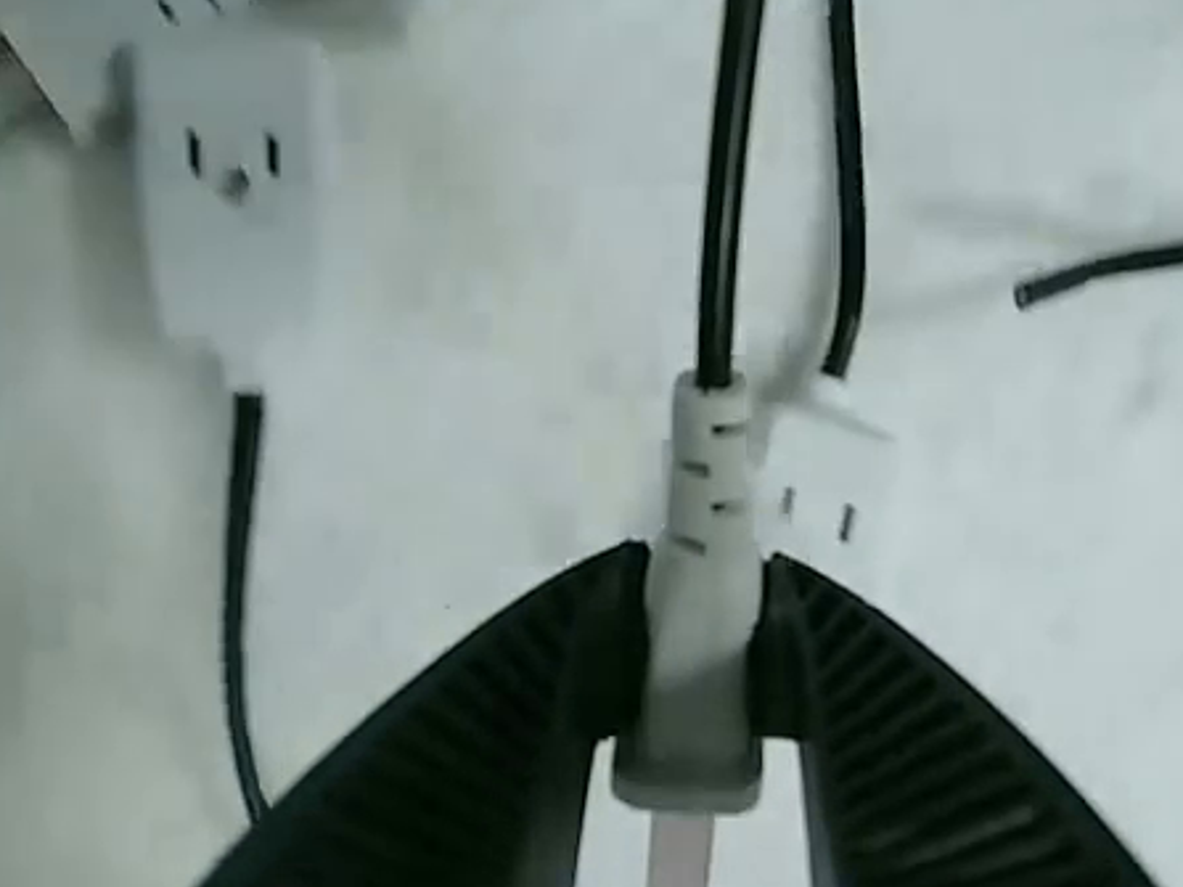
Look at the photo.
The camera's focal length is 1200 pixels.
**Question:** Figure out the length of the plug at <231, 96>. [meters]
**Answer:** Around 0.066 meters, longest side.

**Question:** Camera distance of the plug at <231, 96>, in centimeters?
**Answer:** Its depth is about 20.3 centimeters.

